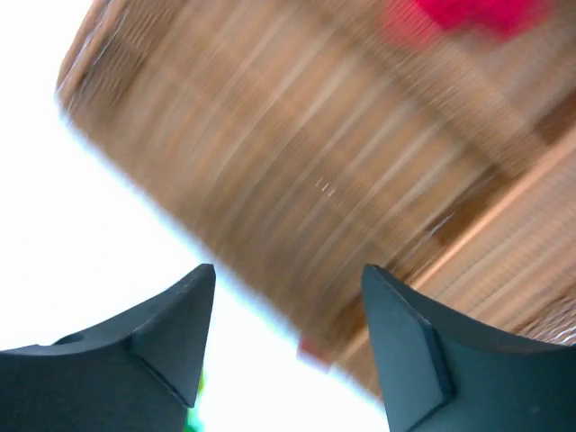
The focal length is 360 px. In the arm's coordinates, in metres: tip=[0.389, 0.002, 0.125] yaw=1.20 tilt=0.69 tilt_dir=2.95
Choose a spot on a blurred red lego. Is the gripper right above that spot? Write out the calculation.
Blurred red lego: at (463, 13)
Spot straight below the gripper: (315, 217)
Error right in the image ≈ 0.097 m
Error up in the image ≈ 0.137 m
Image right, in the arm's axes = (cos(yaw), sin(yaw)) = (cos(1.20), sin(1.20)) = (0.362, 0.932)
Image up, in the arm's axes = (-sin(yaw), cos(yaw)) = (-0.932, 0.362)
Move = error right * image right + error up * image up = 0.097 * (0.362, 0.932) + 0.137 * (-0.932, 0.362) = (-0.093, 0.140) m
Goal = tip + move = (0.389, 0.002) + (-0.093, 0.140) = (0.296, 0.142) m
Distance to move = sqrt((-0.093)^2 + 0.140^2) = 0.168 m
Lined up (within 0.02 m)? 0.168 >= 0.02, so no
